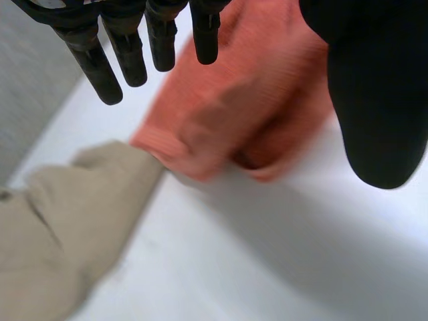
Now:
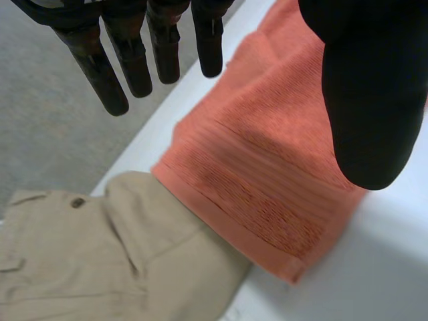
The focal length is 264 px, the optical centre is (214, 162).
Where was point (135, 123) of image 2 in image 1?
[52, 103]
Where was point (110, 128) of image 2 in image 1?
[24, 110]
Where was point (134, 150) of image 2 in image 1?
[54, 132]
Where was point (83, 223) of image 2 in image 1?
[10, 212]
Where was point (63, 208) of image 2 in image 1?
out of view
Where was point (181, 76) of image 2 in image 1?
hidden
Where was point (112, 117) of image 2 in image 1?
[25, 98]
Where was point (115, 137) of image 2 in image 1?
[32, 118]
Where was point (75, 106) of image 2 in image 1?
out of view
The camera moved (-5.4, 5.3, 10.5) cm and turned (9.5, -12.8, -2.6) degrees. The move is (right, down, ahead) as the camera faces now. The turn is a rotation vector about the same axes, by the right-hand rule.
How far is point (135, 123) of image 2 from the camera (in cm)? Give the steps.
Same point in image 1: (52, 103)
Lens distortion: small
Corrected for the turn = (52, 103) rotated by (-9.5, 12.8, 2.6) degrees = (129, 146)
Parallax in y = 146 - 123 = 23 px
Pixels from centre = 146 - 162 = -16 px
Depth = (focal length * move down - pixels from centre * move ahead) / parallax = (264 * 5.3 - (-16) * 10.5) / 23 = (1399.2 - (-168)) / 23 = 1567.2 / 23 = 68.1 cm
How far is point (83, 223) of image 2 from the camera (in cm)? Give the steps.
Same point in image 1: (10, 212)
Lens distortion: small
Corrected for the turn = (10, 212) rotated by (-9.5, 12.8, 2.6) degrees = (83, 242)
Parallax in y = 242 - 223 = 19 px
Pixels from centre = 242 - 162 = 80 px
Depth = (focal length * move down - pixels from centre * move ahead) / parallax = (264 * 5.3 - 80 * 10.5) / 19 = (1399.2 - 840) / 19 = 559.2 / 19 = 29.4 cm
